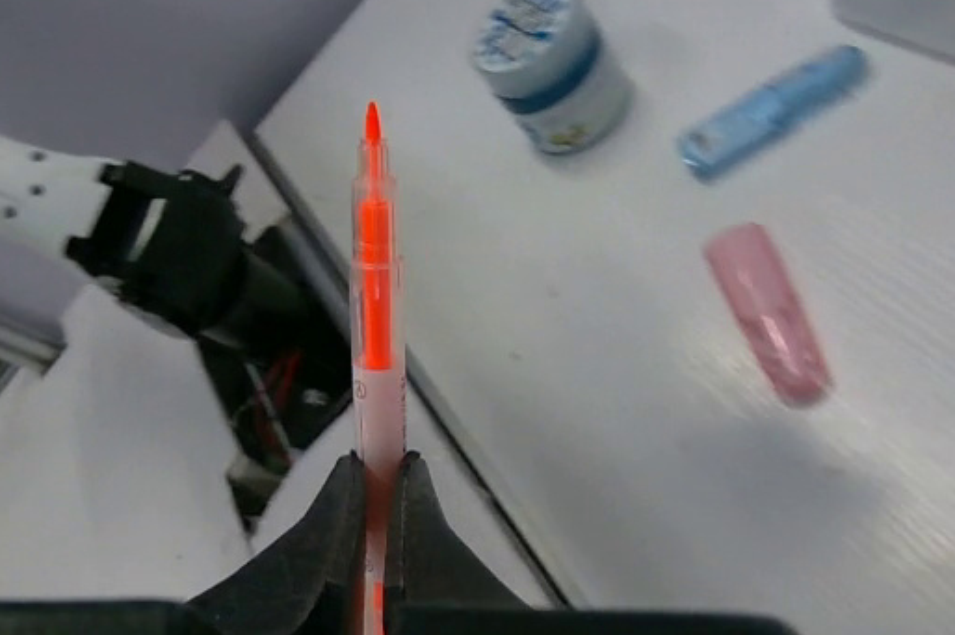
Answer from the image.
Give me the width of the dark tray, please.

not in view

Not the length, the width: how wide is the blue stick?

2.5 cm

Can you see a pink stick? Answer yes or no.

yes

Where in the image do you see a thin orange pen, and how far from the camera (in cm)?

(376, 296), 13.0 cm

